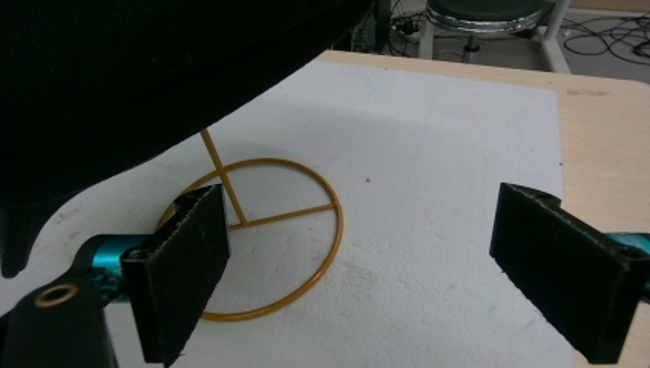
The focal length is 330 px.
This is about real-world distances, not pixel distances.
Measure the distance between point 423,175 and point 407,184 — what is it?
0.063 ft

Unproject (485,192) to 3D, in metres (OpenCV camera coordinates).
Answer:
(0.135, 0.007, 0.280)

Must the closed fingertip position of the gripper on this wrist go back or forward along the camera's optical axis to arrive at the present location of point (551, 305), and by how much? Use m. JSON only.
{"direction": "back", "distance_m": 0.033}

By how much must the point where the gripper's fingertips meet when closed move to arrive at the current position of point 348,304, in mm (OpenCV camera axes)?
(8, 75, 113)

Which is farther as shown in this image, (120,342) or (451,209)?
(451,209)

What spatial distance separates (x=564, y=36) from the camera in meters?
1.73

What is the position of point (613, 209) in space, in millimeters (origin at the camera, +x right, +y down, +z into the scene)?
(243, 22, 277)

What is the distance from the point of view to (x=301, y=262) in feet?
0.82

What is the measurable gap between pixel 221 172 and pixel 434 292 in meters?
0.17

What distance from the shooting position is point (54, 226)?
0.983ft

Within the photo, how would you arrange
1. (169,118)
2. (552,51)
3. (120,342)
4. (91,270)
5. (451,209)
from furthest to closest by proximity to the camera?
(552,51) > (451,209) > (120,342) > (169,118) > (91,270)

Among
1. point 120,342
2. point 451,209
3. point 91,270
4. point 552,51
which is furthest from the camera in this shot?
point 552,51

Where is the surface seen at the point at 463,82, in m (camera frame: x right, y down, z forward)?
(0.166, -0.121, 0.396)

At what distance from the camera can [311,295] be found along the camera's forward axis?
0.23 meters

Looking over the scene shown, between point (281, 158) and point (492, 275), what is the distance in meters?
0.21

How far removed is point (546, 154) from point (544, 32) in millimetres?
1729

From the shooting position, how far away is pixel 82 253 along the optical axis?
73mm

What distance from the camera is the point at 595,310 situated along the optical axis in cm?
6.7

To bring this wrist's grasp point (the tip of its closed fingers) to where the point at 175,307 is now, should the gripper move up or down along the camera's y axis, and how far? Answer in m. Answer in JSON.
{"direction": "down", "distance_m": 0.020}

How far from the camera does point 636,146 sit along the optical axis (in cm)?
32.6

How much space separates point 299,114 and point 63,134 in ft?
0.97

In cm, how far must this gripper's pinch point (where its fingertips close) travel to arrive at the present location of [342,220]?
16.1

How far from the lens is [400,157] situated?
1.044 ft

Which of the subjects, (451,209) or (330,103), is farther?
(330,103)

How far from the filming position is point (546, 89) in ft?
1.32

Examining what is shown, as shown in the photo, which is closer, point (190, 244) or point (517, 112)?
point (190, 244)
